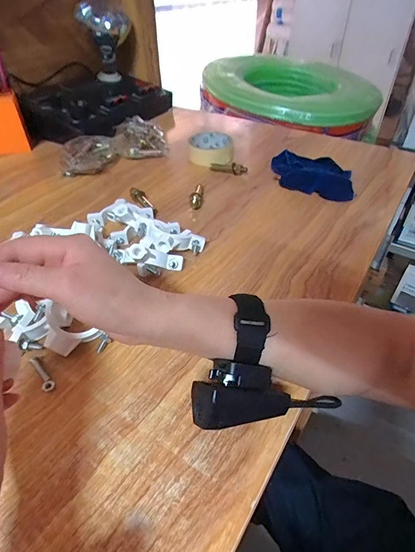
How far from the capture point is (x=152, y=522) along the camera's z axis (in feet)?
0.748

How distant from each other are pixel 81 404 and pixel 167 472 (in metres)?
0.092

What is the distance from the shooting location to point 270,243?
46.0 centimetres

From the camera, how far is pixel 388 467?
919 millimetres

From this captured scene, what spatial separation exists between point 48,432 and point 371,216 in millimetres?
472

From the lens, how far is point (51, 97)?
0.722 meters

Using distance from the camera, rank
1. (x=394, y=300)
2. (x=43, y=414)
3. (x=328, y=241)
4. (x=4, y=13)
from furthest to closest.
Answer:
(x=394, y=300), (x=4, y=13), (x=328, y=241), (x=43, y=414)

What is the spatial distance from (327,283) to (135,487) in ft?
0.925

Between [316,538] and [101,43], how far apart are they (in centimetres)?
102.9

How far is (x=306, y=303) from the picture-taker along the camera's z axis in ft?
0.934

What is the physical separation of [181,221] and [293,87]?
1.005 metres

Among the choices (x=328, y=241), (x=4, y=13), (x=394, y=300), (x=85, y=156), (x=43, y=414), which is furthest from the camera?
(x=394, y=300)

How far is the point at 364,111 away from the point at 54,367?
3.746 feet

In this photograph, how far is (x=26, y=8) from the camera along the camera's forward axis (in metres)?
0.728

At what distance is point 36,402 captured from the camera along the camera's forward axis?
11.45 inches

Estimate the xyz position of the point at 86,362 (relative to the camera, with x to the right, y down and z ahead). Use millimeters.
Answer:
(-112, 80, 318)

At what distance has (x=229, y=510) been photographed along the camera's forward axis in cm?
23.3

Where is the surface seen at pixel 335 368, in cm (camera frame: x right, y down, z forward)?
(9.8, 7.1, 26.4)

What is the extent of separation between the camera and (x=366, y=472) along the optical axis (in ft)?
3.191

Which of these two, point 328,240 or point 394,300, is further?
point 394,300

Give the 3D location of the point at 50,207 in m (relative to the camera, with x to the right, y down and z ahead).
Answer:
(-0.246, -0.107, 0.540)

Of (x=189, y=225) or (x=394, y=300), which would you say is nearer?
(x=189, y=225)

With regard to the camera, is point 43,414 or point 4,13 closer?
point 43,414
